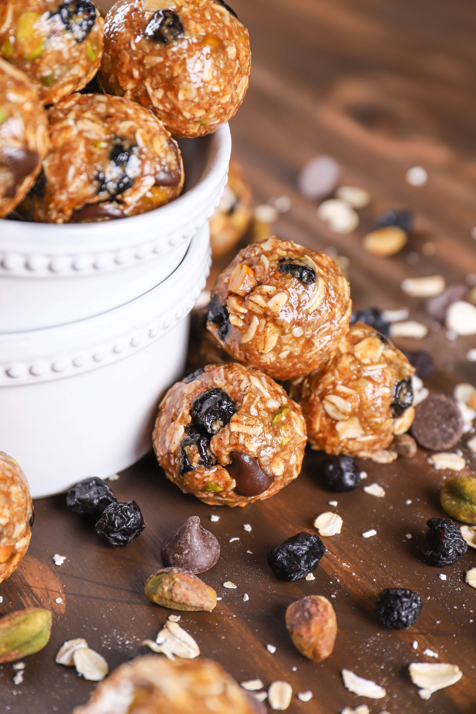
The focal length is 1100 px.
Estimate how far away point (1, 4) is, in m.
0.220
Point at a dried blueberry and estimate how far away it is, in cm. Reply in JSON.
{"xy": [296, 556], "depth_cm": 24.8}
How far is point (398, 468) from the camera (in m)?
0.284
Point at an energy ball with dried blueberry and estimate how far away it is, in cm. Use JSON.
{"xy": [103, 163], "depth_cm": 22.3}
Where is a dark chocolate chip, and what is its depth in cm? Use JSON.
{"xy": [190, 548], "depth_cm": 24.7}
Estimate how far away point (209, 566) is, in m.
0.250
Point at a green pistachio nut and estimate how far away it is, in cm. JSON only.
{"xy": [180, 590], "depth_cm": 23.7}
